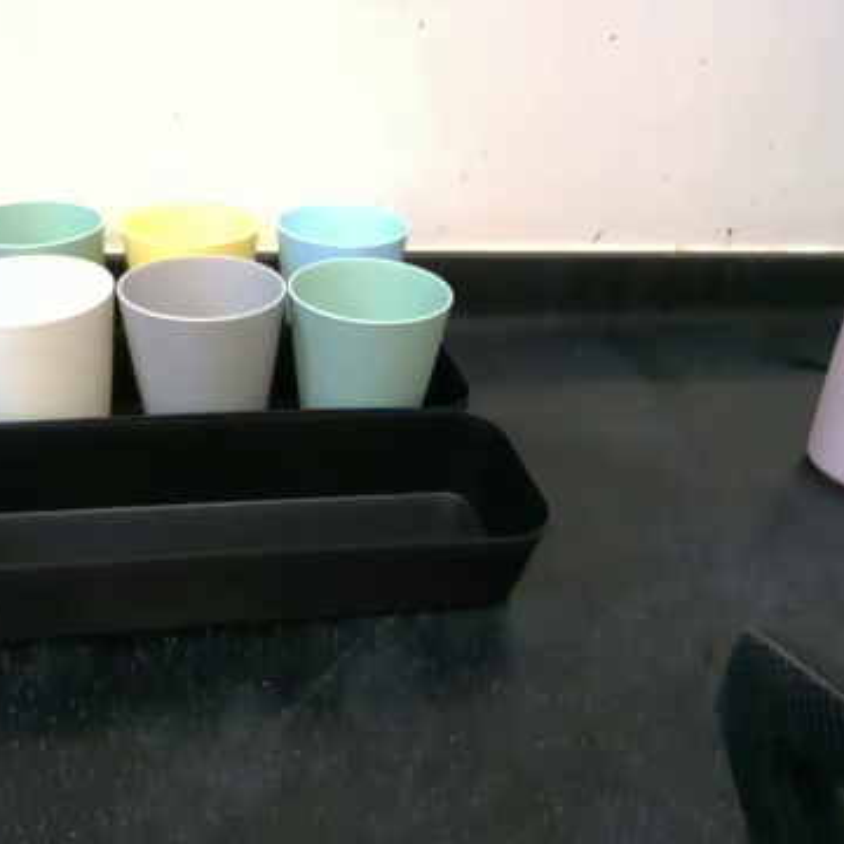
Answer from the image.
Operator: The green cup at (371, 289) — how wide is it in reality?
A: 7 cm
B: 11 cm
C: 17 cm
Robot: A: 7 cm
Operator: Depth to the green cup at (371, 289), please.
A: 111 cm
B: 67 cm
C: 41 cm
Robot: C: 41 cm
